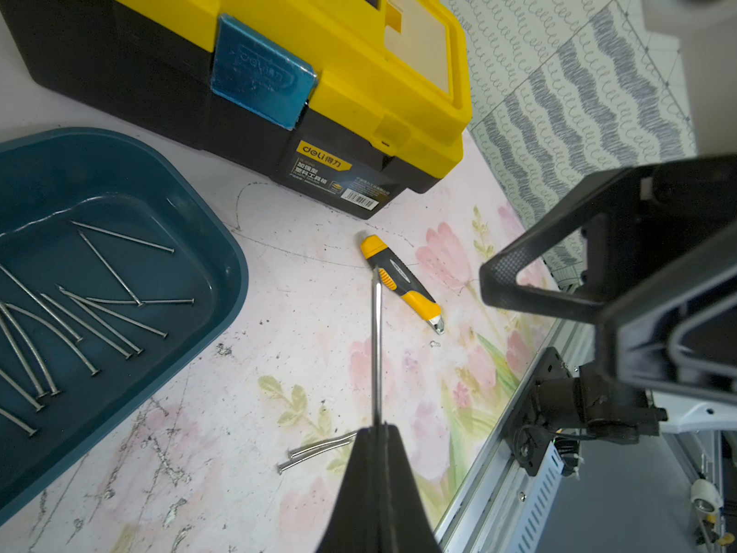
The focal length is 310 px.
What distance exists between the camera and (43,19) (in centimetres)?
20.6

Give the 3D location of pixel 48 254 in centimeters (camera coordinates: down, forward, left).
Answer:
(-1.6, 23.5, 23.7)

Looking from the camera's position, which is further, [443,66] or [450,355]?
[450,355]

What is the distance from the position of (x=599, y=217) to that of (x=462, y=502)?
1.171 feet

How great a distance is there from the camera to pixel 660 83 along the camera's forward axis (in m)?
0.460

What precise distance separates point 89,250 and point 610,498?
747mm

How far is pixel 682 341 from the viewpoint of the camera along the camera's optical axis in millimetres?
73

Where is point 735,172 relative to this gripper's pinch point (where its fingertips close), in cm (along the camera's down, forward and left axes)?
(-8.0, 0.1, -11.8)

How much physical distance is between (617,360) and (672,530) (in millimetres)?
813

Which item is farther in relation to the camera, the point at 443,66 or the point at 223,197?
the point at 223,197

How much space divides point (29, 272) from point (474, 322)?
468 millimetres

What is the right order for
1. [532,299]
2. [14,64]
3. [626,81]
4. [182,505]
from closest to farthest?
[532,299] < [182,505] < [14,64] < [626,81]

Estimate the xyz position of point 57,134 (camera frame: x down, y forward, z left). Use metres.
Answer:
(-0.086, 0.205, 0.202)

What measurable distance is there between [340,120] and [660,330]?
23.6 cm

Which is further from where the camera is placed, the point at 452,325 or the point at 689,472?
the point at 689,472

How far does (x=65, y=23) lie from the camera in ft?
0.678

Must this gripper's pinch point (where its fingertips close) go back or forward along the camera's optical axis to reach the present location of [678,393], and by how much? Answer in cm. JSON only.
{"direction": "back", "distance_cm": 2.2}

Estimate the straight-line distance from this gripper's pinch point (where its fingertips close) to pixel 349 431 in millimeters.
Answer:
242

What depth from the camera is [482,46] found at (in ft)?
2.005

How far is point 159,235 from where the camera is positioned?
0.275 metres

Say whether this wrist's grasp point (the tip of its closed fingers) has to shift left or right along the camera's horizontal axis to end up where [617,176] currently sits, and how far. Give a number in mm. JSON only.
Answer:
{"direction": "right", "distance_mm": 100}

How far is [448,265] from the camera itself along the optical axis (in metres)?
0.469

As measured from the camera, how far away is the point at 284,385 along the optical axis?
29.8 centimetres

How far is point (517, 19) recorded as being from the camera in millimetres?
553

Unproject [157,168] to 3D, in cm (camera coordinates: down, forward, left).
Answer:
(-7.7, 23.9, 16.0)

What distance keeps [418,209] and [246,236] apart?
0.259 meters

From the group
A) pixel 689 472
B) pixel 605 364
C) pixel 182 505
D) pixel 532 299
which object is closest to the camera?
pixel 605 364
